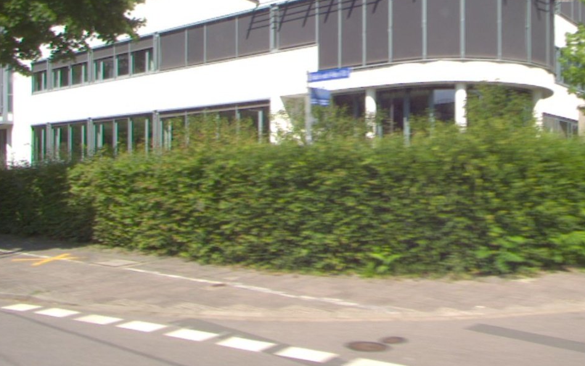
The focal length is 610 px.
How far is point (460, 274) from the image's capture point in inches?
336

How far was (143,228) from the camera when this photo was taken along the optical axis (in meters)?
11.8

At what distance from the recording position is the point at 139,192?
11916 millimetres

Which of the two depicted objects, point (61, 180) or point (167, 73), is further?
point (167, 73)

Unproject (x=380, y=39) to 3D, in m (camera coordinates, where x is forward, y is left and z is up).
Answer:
(18.03, -2.67, 4.16)

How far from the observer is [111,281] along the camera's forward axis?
9.19m

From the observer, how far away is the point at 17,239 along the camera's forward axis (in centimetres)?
1514

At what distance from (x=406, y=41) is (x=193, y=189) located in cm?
948

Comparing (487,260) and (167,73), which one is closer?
(487,260)

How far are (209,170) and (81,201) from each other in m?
4.26

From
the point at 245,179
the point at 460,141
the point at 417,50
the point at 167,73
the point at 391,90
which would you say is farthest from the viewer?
the point at 167,73

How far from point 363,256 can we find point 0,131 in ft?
114

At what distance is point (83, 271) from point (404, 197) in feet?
16.8

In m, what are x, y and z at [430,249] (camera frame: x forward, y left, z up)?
(8.78, -2.05, -0.94)

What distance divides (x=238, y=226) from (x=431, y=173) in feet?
10.9

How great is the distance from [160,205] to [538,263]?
6590mm

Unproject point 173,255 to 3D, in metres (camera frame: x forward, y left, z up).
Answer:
(11.31, 2.07, -1.23)

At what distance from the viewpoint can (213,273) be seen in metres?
9.43

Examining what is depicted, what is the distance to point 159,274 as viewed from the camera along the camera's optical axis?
961 centimetres

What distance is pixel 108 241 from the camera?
13.1 m

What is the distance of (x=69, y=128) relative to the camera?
123ft

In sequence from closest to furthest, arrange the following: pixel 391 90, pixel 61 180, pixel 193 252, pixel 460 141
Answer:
1. pixel 460 141
2. pixel 193 252
3. pixel 61 180
4. pixel 391 90

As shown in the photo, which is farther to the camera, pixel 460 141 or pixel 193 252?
pixel 193 252
